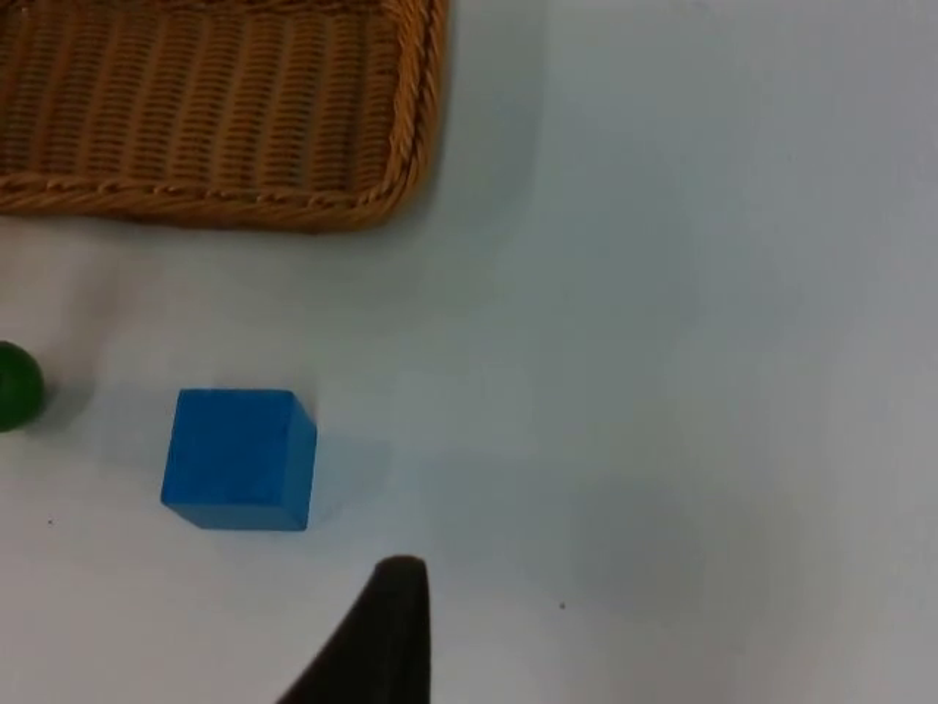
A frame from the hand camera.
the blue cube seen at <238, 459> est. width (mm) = 65
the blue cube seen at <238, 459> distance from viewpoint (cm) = 36.5
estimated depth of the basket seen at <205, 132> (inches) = 18.7
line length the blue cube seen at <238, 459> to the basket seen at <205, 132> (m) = 0.202
